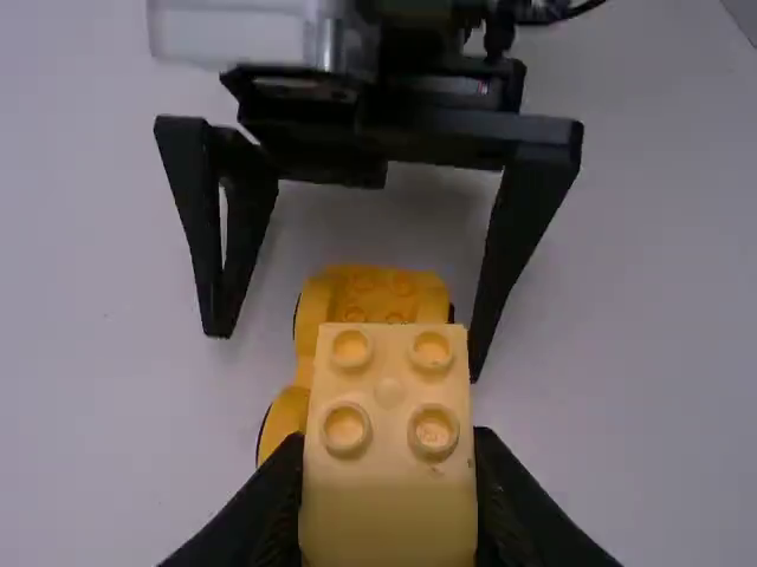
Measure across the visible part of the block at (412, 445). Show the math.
Physical span ≈ 3.0 cm
Endpoints: (305, 445), (472, 445)
Span in pixels = 472 - 305 = 167 px
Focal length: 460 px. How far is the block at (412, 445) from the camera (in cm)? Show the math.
Depth = focal length · physical span / span in pixels = 460 · 3.0 / 167 = 8.3 cm
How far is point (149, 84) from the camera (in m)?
0.276
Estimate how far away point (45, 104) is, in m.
0.272
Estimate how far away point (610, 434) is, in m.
0.175
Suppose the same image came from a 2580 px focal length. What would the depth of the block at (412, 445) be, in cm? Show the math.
Depth = focal length · physical span / span in pixels = 2580 · 3.0 / 167 = 46.3 cm
